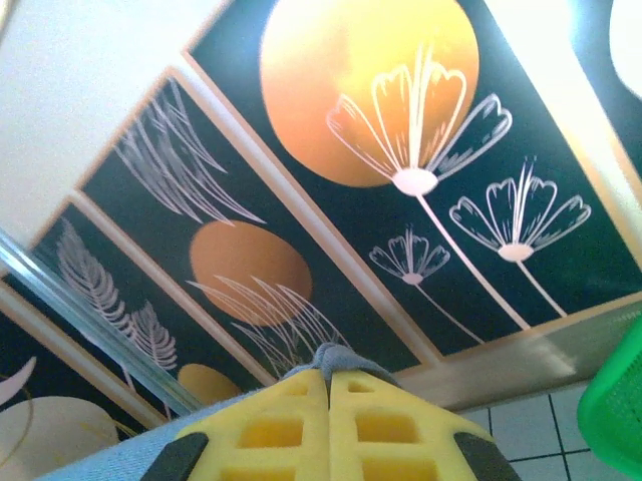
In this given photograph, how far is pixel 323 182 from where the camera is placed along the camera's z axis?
1.842ft

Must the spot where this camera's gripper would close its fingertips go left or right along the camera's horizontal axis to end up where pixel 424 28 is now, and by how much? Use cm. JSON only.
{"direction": "right", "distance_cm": 11.2}

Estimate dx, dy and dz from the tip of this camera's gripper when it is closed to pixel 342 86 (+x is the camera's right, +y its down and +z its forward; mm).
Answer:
(25, -228, 391)

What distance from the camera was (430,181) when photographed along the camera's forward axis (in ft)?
1.701

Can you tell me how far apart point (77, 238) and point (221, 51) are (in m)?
0.500

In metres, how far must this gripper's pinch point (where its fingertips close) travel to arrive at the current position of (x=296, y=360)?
0.720

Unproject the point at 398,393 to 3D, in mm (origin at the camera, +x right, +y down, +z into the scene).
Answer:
(15, 29, 77)

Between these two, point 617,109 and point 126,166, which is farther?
point 126,166

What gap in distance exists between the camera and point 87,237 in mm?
762

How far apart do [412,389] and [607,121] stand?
20.69 inches

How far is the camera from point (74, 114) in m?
0.615

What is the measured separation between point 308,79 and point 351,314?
382mm

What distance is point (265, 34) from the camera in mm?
476

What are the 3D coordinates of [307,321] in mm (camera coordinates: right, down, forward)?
(-24, 138, 718)

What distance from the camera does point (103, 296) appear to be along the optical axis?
33.33 inches

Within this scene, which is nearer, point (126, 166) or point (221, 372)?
point (126, 166)

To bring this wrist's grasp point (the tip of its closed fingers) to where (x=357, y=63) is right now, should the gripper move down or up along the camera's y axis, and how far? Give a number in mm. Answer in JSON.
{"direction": "up", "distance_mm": 248}

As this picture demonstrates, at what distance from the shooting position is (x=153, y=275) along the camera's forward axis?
767 millimetres

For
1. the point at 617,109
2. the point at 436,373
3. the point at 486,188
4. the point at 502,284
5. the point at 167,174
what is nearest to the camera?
the point at 617,109

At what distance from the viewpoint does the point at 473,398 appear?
692 mm

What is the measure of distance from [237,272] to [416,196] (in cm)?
34.2

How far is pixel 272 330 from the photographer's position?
2.483 feet

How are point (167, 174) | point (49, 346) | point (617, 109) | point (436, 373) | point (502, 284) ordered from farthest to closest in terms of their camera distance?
1. point (49, 346)
2. point (436, 373)
3. point (167, 174)
4. point (502, 284)
5. point (617, 109)

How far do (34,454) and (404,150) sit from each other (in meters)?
0.847

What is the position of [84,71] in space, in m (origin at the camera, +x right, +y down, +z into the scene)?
(-0.342, -0.251, 0.568)

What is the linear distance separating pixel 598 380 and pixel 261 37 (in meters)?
0.588

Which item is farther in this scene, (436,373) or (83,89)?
(436,373)
